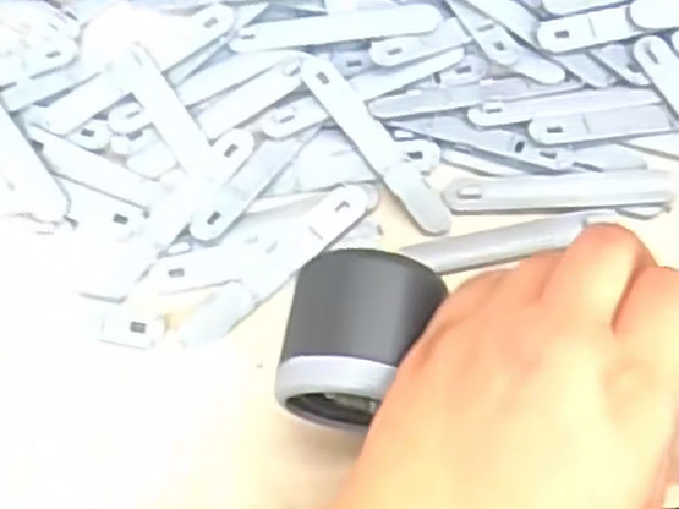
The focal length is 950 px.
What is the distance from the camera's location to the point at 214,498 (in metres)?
0.35

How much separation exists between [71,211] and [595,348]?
23.5cm

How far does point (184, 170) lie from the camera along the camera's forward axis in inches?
15.94

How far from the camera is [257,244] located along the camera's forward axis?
0.39 metres

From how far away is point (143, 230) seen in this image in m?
0.40

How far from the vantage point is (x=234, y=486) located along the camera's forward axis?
1.143 ft

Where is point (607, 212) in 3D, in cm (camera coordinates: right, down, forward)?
(10.9, -1.7, 38.3)

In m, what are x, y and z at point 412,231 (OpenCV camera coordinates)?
(0.030, -0.009, 0.392)

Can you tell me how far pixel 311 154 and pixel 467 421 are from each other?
172mm

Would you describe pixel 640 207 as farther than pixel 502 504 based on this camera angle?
Yes

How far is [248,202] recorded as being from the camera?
0.40 m

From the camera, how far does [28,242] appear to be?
1.297 feet

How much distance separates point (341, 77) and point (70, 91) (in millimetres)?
120

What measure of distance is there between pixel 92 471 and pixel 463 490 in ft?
0.53

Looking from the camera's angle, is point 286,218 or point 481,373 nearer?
point 481,373

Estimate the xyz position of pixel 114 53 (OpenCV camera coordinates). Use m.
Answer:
(-0.100, -0.089, 0.424)

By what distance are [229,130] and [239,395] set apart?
116mm

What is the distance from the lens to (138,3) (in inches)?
17.39

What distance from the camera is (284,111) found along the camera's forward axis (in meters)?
0.41

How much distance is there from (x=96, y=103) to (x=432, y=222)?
155 mm

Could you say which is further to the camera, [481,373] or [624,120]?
[624,120]
